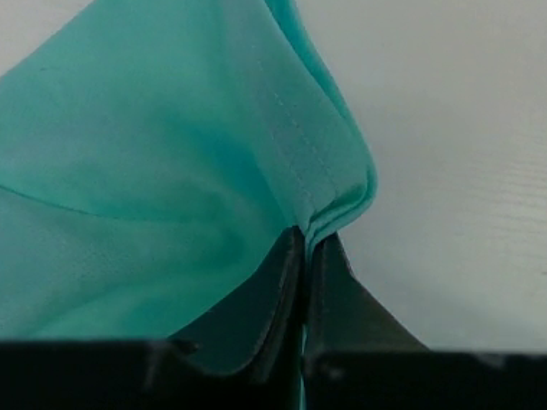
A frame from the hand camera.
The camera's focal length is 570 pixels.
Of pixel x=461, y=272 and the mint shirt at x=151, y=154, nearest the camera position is the mint shirt at x=151, y=154.
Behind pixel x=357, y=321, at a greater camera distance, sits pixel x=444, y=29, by 5 in.
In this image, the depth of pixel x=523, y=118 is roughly 9 in.
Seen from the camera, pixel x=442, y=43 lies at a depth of 9 in.
